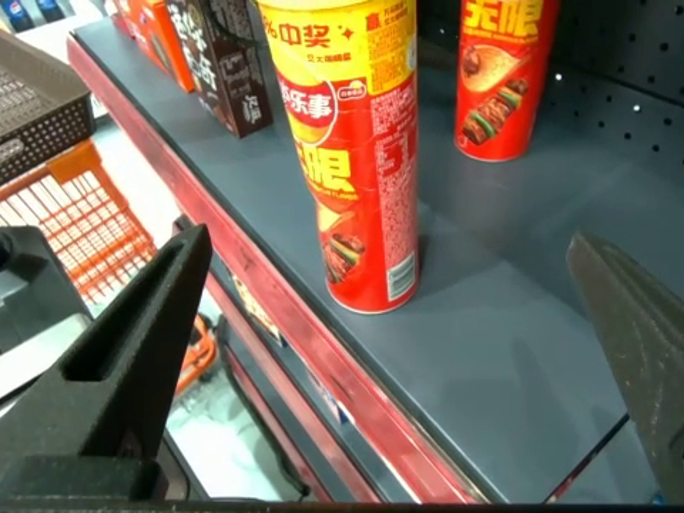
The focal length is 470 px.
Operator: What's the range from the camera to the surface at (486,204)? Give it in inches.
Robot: 14.8
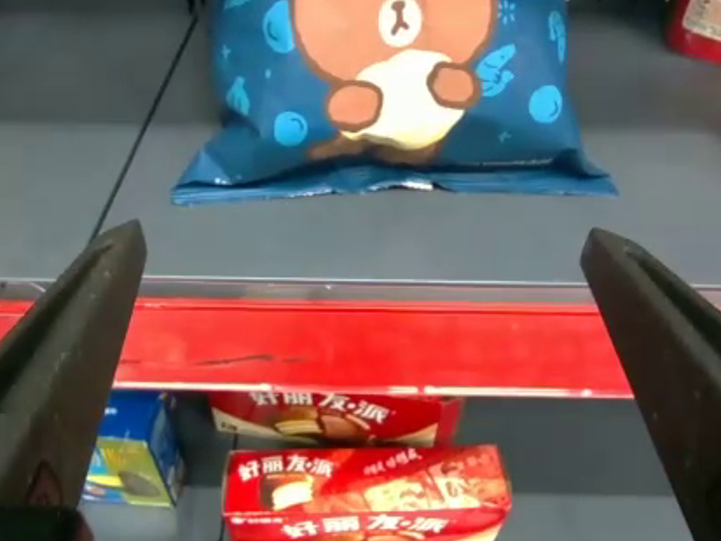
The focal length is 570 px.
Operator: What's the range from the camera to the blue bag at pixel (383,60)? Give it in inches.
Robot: 9.5
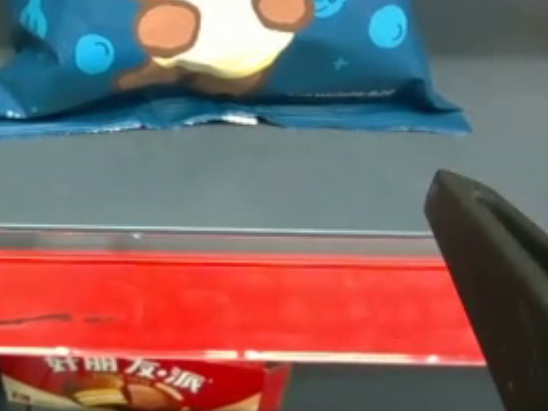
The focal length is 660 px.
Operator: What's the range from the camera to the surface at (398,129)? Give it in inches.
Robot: 11.6
